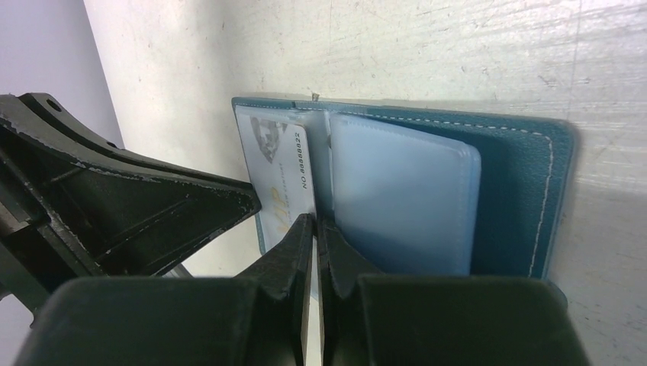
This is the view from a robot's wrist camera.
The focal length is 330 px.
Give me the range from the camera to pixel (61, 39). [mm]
approx. 517 millimetres
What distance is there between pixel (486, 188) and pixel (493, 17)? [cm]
approx. 4.4 centimetres
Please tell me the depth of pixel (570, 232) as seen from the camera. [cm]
approx. 7.9 centimetres
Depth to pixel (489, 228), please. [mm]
approx. 94 millimetres
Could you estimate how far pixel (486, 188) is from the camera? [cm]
approx. 9.2 centimetres
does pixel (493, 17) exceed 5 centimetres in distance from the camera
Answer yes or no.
yes
